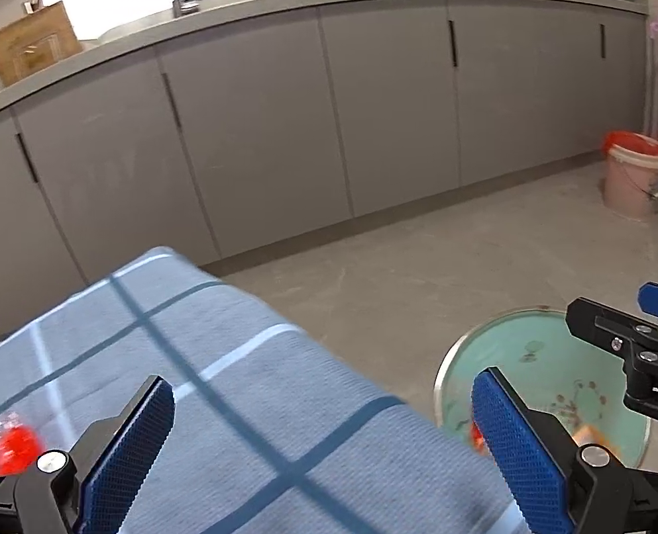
the spot at (351, 135) further than 30 inches from cam
A) No
B) Yes
B

Estimate depth: the spot at (181, 228).
A) 197.4 inches
B) 43.6 inches
C) 92.7 inches
B

Which is at a greater distance from the camera, the spot at (425, 335) or the spot at (136, 407)?
A) the spot at (136, 407)
B) the spot at (425, 335)
B

What is the depth value of the spot at (448, 280)?
A) 42.7 inches
B) 93.2 inches
A

Please compare the spot at (59, 127) and the spot at (586, 45) and say which is nearer to the camera.
A) the spot at (59, 127)
B) the spot at (586, 45)
A

What is the direct line distance between the spot at (586, 45) and the spot at (59, 127)?
A) 113.1 inches
B) 71.4 inches
C) 45.0 inches
B

